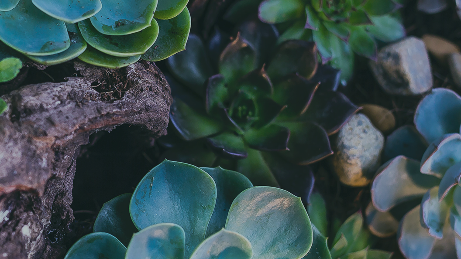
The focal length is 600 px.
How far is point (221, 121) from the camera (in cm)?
25.3
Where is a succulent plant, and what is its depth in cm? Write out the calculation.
Position in the image: (256, 108)
Opposite edges: (169, 72), (331, 133)
Span in pixels = √((331 − 169)² + (133 − 72)²) = 173 px
Actual span ≈ 7.3 cm
Depth = focal length × actual span / span in pixels = 600 × 7.3 / 173 = 25.3 cm
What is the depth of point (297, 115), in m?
0.25
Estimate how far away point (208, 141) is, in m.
0.24
